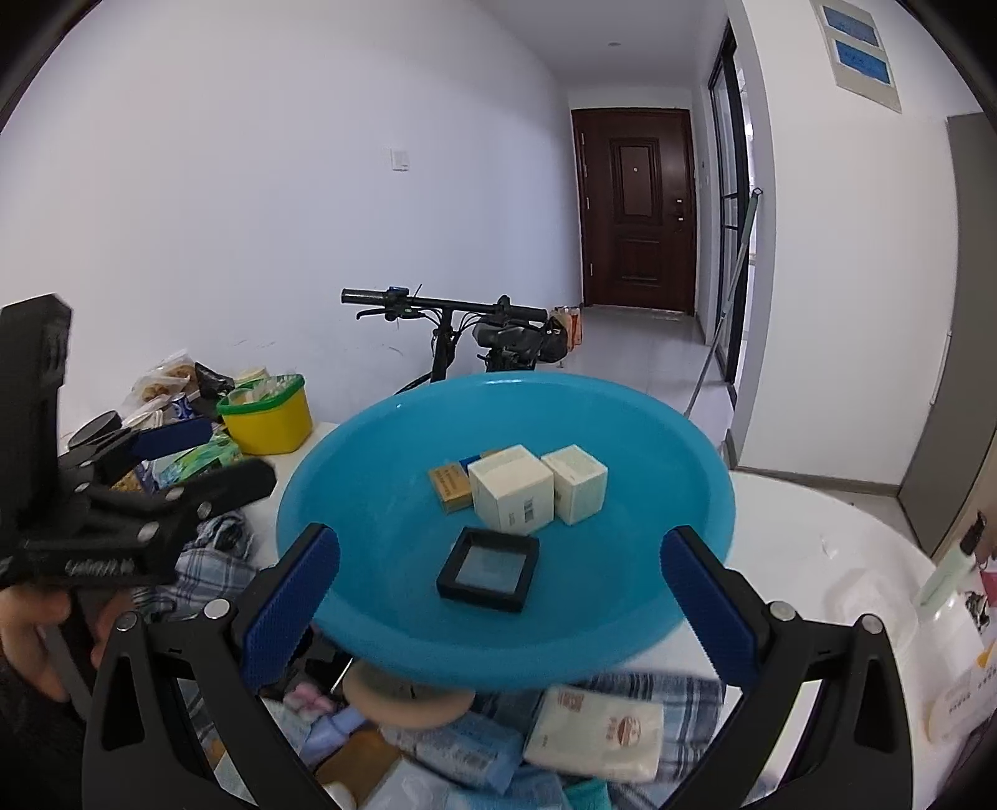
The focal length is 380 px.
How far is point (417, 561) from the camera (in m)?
0.32
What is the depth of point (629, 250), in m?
3.49
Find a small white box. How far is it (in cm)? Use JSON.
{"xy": [579, 476], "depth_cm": 33.2}
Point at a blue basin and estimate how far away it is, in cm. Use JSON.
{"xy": [600, 603], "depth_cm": 26.6}
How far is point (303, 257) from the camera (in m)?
0.85
